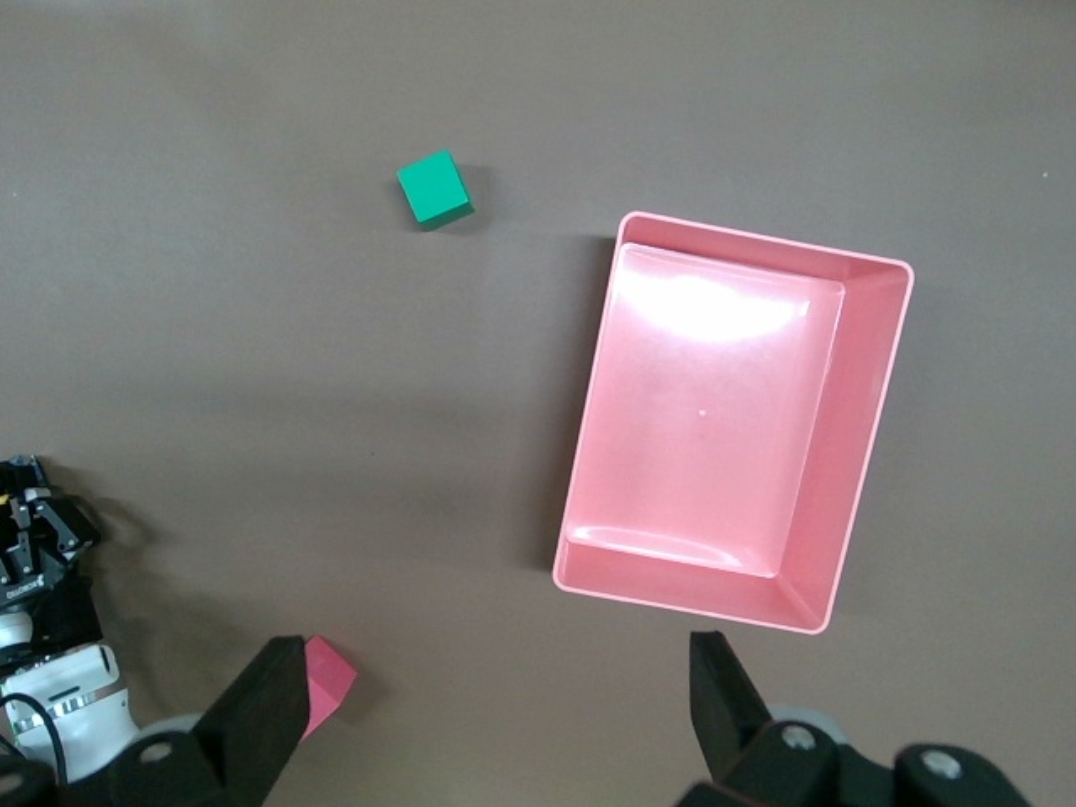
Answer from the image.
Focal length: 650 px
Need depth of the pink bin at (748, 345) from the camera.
Close to 24.5 inches.
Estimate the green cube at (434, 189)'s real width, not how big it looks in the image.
Just about 2.0 inches.
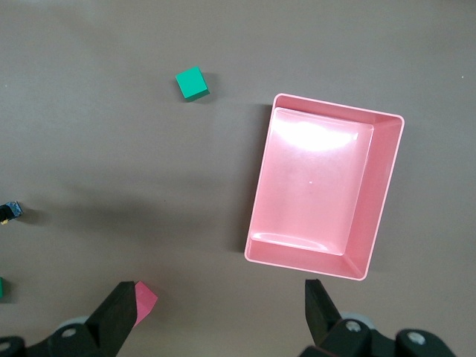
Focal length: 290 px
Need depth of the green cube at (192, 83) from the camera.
Close to 22.2 inches.
